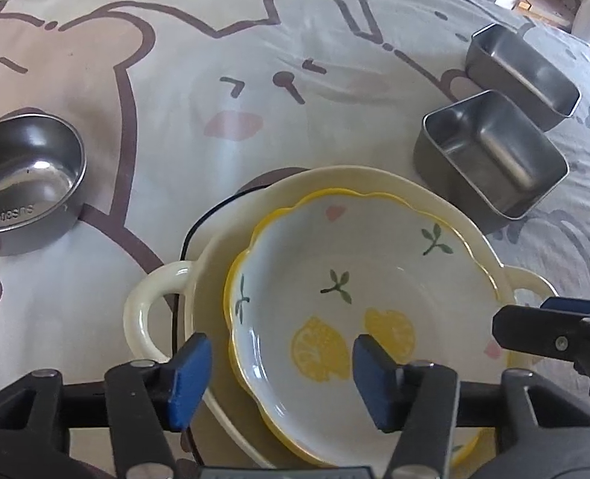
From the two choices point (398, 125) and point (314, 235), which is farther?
point (398, 125)

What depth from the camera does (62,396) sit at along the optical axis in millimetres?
83

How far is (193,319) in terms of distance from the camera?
187 millimetres

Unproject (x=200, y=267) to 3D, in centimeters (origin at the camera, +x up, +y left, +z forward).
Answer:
(-1.3, 4.3, 20.0)

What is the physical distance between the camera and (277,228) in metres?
0.22

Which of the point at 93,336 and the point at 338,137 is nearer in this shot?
the point at 93,336

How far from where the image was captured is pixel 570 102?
1.429 feet

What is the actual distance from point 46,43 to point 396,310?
1.189 ft

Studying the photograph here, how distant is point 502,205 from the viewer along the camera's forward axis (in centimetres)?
36.1

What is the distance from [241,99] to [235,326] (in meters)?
0.22

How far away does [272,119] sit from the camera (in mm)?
342

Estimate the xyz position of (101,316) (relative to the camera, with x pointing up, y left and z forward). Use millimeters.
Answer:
(-43, 109, 235)

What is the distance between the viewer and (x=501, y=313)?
185mm

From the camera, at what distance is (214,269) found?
0.20 metres

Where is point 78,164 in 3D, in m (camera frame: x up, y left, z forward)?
(0.044, 0.126, 0.239)

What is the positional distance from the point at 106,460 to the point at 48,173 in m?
0.18

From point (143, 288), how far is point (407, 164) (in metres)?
0.24

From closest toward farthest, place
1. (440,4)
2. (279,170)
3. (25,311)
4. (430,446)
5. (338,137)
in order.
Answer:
(430,446) → (25,311) → (279,170) → (338,137) → (440,4)

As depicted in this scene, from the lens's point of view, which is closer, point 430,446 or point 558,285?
point 430,446

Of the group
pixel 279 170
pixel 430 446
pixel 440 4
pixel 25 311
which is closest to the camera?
pixel 430 446

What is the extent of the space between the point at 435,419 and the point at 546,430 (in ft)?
0.07

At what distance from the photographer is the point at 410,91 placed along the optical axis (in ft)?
1.33

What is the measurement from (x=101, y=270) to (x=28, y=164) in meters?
0.09
